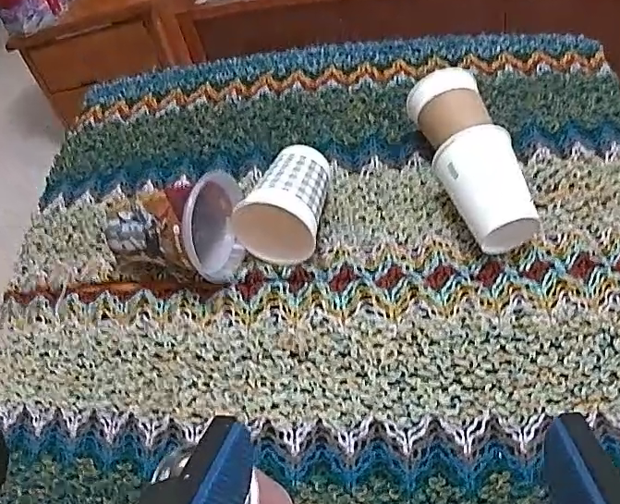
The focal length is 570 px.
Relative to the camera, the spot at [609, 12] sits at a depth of 1.225 m.
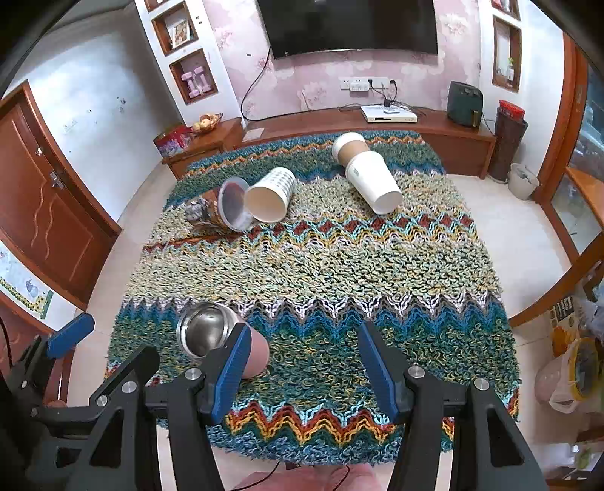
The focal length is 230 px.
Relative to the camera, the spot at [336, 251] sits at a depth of 0.321 m.
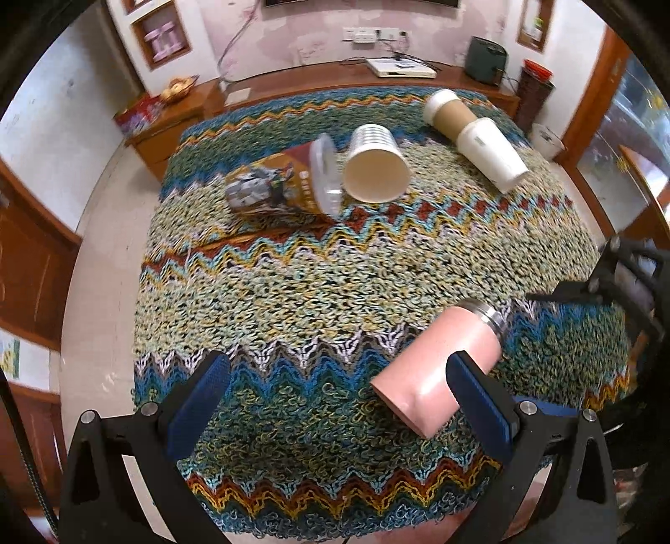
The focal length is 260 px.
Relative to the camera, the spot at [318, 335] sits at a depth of 0.225 m.
